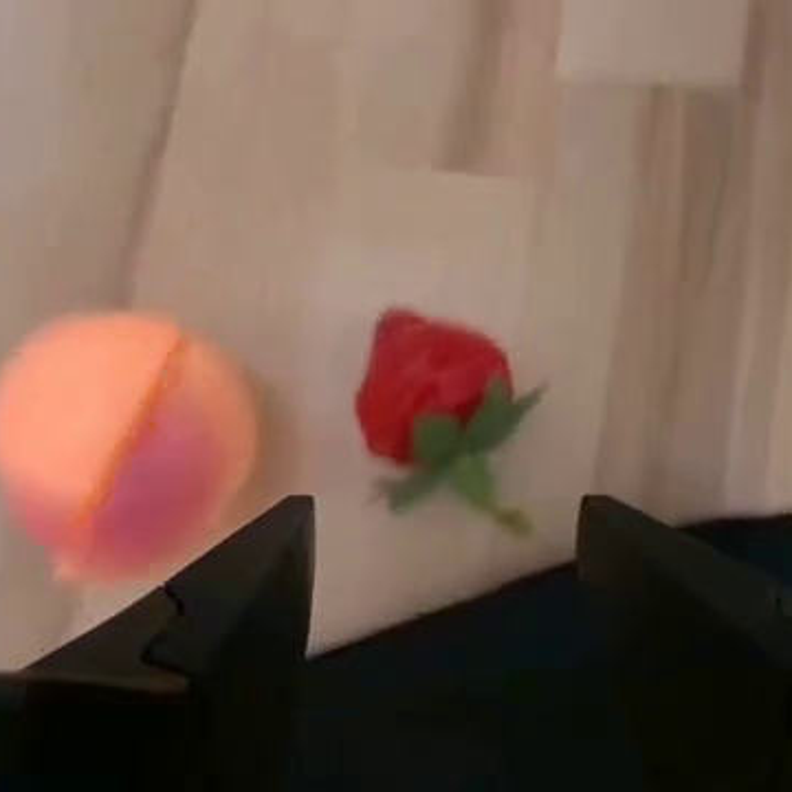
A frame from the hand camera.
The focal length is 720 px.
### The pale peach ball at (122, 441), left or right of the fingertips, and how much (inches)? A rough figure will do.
left by 2 in

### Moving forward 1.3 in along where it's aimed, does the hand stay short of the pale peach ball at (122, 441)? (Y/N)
N

